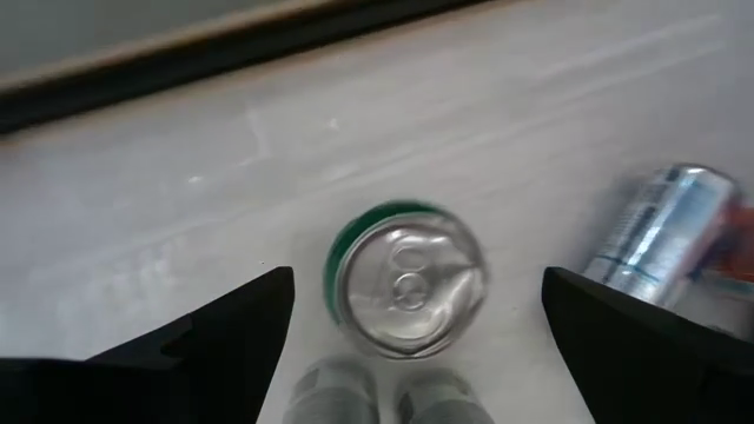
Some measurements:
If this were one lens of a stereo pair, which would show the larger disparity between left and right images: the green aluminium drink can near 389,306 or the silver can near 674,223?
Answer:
the green aluminium drink can
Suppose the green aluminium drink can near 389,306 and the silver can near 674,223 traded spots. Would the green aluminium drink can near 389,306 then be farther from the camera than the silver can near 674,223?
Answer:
yes
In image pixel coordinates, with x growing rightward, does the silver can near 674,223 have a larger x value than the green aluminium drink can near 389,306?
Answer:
yes
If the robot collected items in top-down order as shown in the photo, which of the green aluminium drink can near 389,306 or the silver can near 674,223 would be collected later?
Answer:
the green aluminium drink can
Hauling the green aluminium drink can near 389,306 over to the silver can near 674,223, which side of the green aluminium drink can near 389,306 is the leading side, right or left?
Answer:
right
